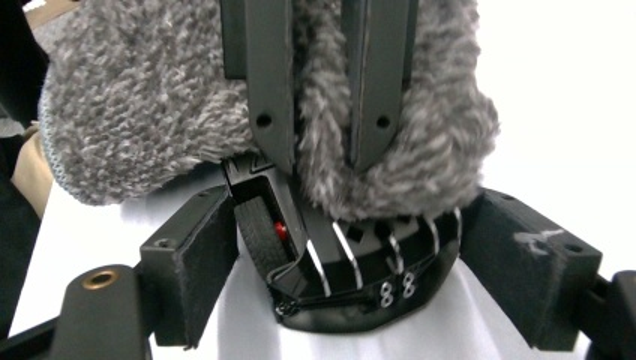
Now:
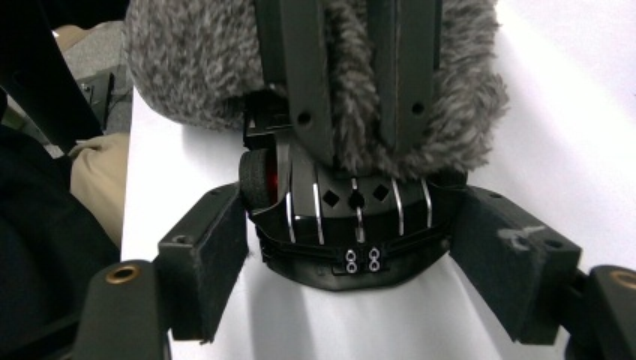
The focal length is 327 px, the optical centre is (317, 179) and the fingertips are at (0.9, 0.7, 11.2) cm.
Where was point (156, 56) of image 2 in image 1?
[91, 50]
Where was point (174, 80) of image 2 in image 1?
[109, 77]
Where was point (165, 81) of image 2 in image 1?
[93, 76]
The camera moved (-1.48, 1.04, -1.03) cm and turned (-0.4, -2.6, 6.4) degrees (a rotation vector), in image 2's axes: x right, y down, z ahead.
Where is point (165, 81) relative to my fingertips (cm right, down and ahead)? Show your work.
Same point in image 1: (93, 76)
Lens distortion: small
Corrected for the turn = (93, 76) rotated by (0.4, 2.6, -6.4) degrees = (104, 101)
Shift in x = 104 - 165 = -61 px
Pixels from centre = 104 - 317 = -213 px
Depth = (focal length * move right - pixels from centre * move ahead) / shift = (327 * (-1.48) - (-213) * (-1.03)) / (-61) = (-483.96 - 219.39) / (-61) = -703.35 / (-61) = 11.5 cm
Right of the camera = (x - centre x) * depth / focal length = (165 - 317) * 11.5 / 327 = -5.3 cm
Down from the camera = (y - centre y) * depth / focal length = (81 - 179) * 11.5 / 327 = -3.4 cm
From the fingertips = (right, down, depth) - fingertips = (-5.3, -3.4, 11.5) - (0.9, 0.7, 11.2) = (-6.2, -4.1, 0.3) cm
If I closed now, would that point be between the fingertips? no
